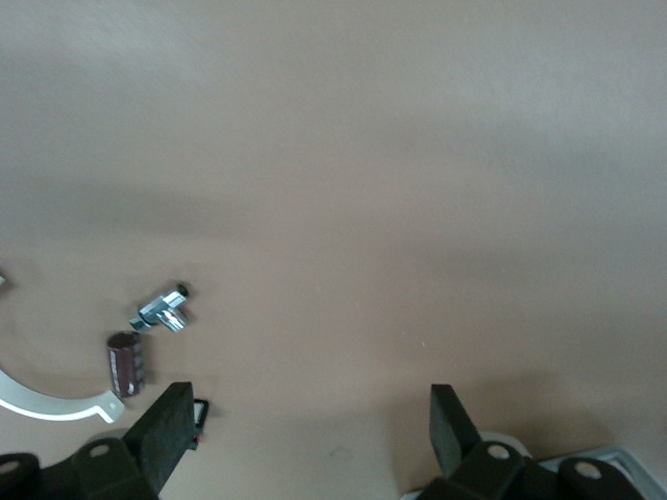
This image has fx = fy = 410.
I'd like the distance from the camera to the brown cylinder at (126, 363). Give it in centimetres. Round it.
39 centimetres

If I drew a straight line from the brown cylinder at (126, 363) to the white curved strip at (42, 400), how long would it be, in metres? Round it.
0.13 metres

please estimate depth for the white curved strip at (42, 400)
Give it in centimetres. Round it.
43 centimetres

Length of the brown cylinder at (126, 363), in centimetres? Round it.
7 centimetres

